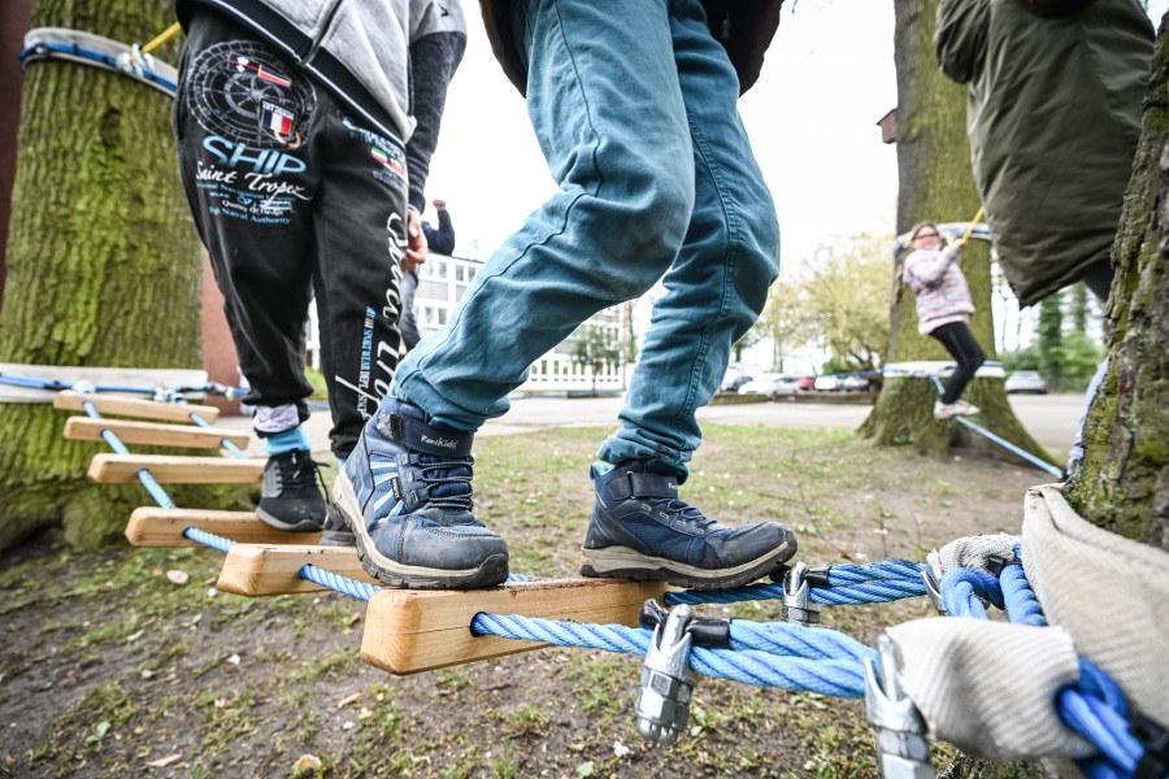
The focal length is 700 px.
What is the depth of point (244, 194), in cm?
87.5
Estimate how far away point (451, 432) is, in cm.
66.3
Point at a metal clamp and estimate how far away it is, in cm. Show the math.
Pixel: (666, 679)
Endpoints: (659, 743), (679, 605)
Span in pixels = √((679 − 659)² + (743 − 605)²) = 139 px
Physical span ≈ 9.4 cm
Depth = focal length × physical span ÷ span in pixels = 700 × 9.4 ÷ 139 = 47.3 cm
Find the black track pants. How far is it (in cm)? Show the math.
Pixel: (291, 225)
Endpoints: (225, 18), (350, 451)
Span in pixels = √((350 − 225)² + (451 − 18)²) = 451 px
Physical span ≈ 58.5 cm
Depth = focal length × physical span ÷ span in pixels = 700 × 58.5 ÷ 451 = 90.8 cm
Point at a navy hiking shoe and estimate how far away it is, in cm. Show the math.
Pixel: (674, 535)
Endpoints: (594, 512), (786, 561)
Span in pixels = √((786 − 594)² + (561 − 512)²) = 198 px
Physical span ≈ 20.5 cm
Depth = focal length × physical span ÷ span in pixels = 700 × 20.5 ÷ 198 = 72.5 cm
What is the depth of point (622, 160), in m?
0.582
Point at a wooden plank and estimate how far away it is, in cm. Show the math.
Pixel: (452, 613)
Endpoints: (361, 639), (665, 587)
Span in pixels = √((665 − 361)² + (639 − 587)²) = 308 px
Physical span ≈ 24.9 cm
Depth = focal length × physical span ÷ span in pixels = 700 × 24.9 ÷ 308 = 56.6 cm
